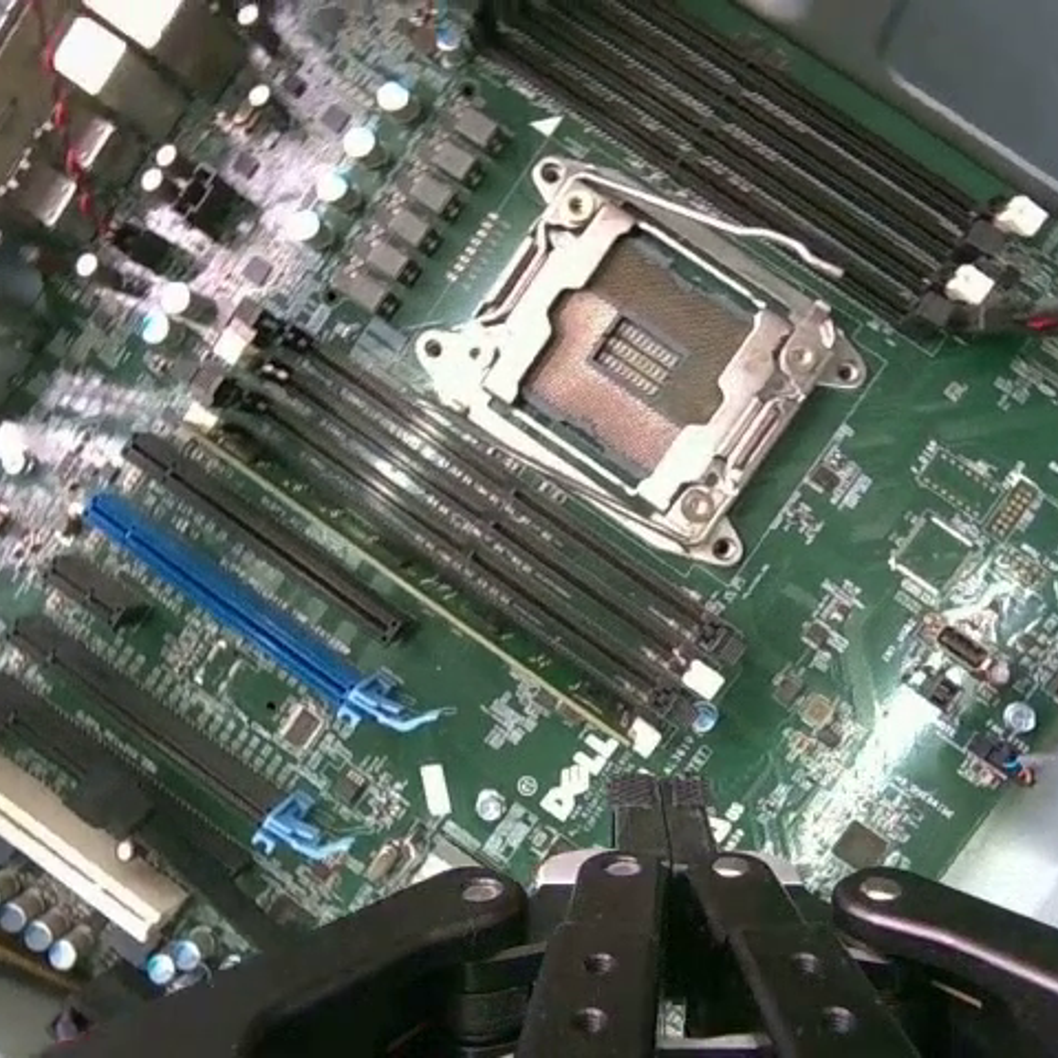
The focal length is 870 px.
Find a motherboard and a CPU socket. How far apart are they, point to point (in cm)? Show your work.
Motherboard: pixel (510, 430), depth ≈ 23.3 cm
CPU socket: pixel (635, 353), depth ≈ 22.9 cm
Gap across the image ≈ 3.9 cm
Depth gap = 23.3 − 22.9 = 0.4 cm
Straight-line distance = √(gap across the image² + depth gap²) = √(3.9² + 0.4²) = 3.9 cm
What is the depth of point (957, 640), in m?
0.215
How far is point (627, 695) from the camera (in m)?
0.226
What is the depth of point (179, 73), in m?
0.223
